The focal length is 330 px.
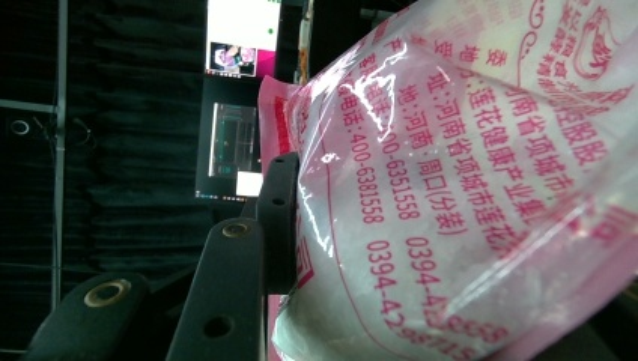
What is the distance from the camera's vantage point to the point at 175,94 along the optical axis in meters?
1.93

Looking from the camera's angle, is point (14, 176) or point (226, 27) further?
point (14, 176)

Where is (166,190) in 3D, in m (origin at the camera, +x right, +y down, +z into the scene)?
(-0.938, 0.058, 1.999)

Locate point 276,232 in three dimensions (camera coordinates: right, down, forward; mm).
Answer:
(-11, 13, 85)

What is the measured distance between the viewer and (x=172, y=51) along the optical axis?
1896mm

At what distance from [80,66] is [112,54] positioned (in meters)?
0.21

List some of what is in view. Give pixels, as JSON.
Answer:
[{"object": "bag", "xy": [465, 187]}]

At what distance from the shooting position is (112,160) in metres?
1.99

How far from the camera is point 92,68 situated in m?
1.91

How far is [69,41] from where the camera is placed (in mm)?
1886

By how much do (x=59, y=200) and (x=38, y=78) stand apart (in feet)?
2.43

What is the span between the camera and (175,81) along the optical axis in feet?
6.30

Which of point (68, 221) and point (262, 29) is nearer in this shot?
point (262, 29)

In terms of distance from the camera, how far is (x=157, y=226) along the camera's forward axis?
202.8 cm

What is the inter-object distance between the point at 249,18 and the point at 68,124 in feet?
4.29

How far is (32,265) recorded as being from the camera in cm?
213.2

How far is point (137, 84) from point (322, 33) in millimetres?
1419
